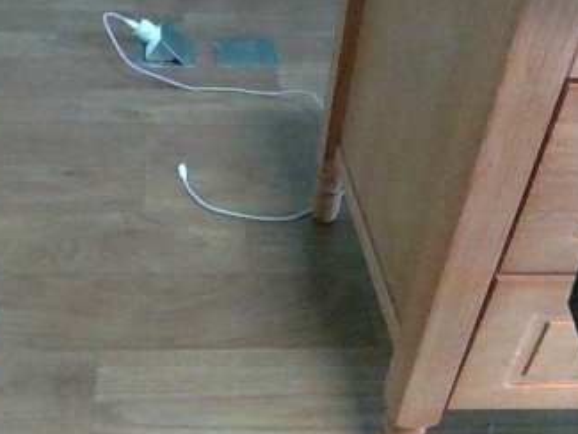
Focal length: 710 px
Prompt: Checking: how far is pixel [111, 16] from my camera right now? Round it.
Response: Approximately 146 centimeters

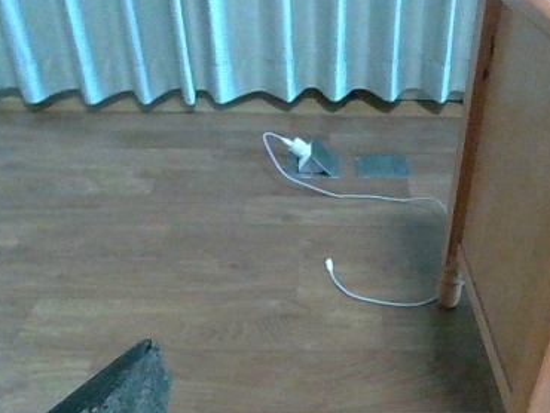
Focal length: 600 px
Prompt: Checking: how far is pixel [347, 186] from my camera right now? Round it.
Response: Approximately 132 centimeters

